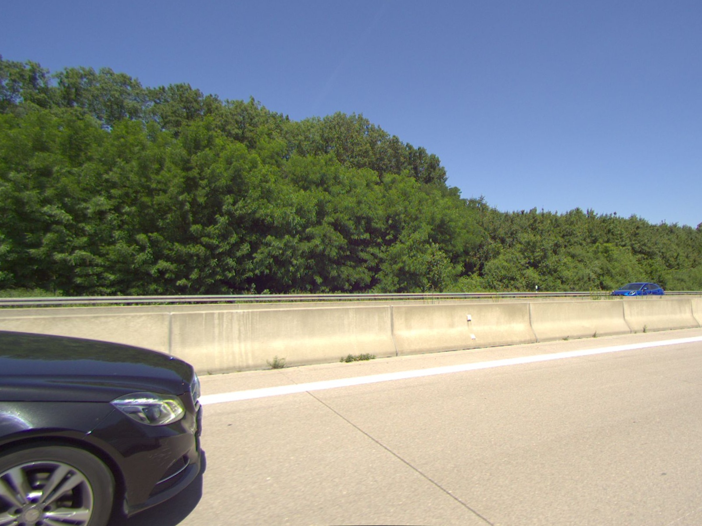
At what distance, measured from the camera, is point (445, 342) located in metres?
7.87

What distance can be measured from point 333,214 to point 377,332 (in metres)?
25.3

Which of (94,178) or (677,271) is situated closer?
(94,178)

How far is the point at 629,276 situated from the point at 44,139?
54573 mm

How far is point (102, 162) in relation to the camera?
87.0 ft

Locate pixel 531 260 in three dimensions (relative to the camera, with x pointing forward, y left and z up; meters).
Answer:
(43.14, -18.63, 0.23)

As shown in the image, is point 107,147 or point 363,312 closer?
point 363,312

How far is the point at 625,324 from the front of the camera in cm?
1055

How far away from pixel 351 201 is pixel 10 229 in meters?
20.3

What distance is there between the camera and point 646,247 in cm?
5614

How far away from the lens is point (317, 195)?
32416 millimetres

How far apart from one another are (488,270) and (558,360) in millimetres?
35926

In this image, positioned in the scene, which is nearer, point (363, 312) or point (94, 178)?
point (363, 312)

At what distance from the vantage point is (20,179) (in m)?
23.7

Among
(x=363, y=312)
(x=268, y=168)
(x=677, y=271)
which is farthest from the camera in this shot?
(x=677, y=271)

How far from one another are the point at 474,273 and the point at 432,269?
743 centimetres

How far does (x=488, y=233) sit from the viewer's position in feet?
168

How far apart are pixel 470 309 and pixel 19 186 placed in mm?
24993

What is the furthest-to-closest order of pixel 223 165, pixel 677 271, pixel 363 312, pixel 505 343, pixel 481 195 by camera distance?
pixel 481 195
pixel 677 271
pixel 223 165
pixel 505 343
pixel 363 312

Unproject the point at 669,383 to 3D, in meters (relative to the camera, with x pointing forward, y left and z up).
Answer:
(5.43, -4.22, -1.54)

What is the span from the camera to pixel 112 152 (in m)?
25.6

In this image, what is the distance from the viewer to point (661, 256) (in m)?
61.1

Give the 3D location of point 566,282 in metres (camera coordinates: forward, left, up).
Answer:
(43.21, -22.29, -1.99)
